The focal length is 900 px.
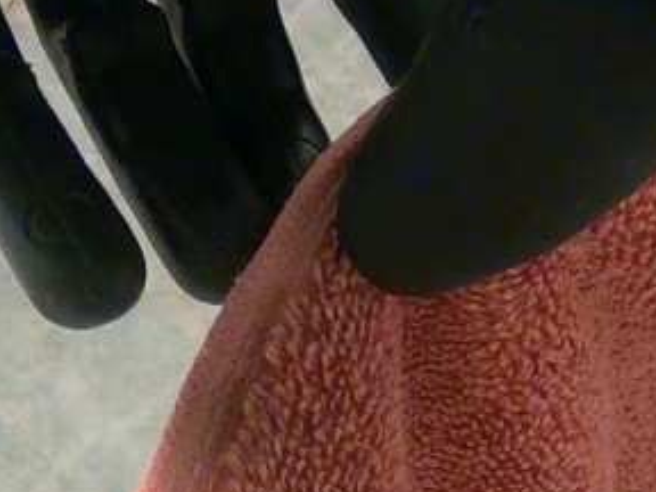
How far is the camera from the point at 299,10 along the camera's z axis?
67.7 cm

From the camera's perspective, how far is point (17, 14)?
640 millimetres

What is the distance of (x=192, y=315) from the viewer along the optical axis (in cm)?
69.9

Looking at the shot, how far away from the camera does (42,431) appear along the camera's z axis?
69.0 centimetres
